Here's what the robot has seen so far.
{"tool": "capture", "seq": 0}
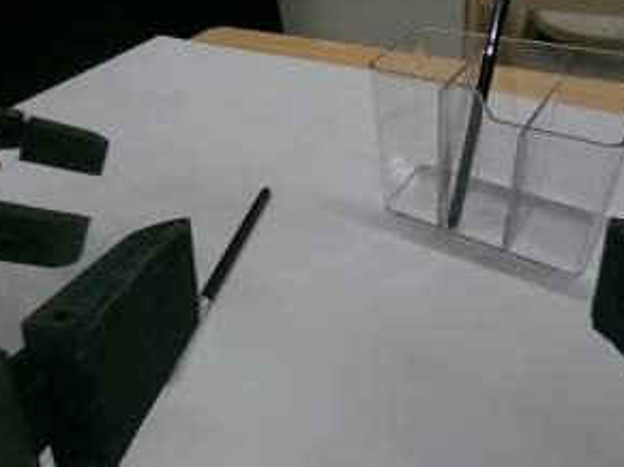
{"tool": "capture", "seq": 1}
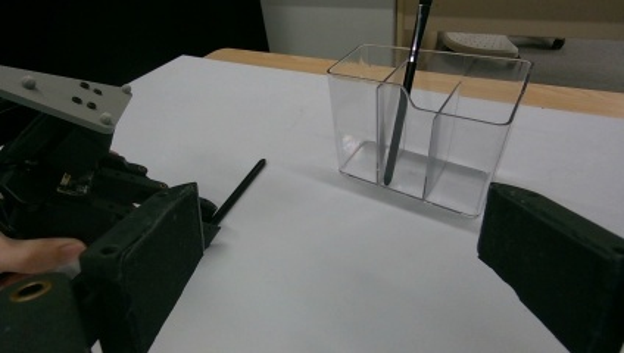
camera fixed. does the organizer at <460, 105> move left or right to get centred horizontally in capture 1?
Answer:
left
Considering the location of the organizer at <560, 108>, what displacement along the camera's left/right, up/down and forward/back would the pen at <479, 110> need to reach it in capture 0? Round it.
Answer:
right by 2 inches; up by 0 inches; forward by 1 inch
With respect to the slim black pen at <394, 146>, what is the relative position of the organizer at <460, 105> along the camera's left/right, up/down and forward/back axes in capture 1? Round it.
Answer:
right by 2 inches; up by 1 inch; forward by 0 inches
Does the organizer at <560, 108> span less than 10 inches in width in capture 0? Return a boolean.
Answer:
true
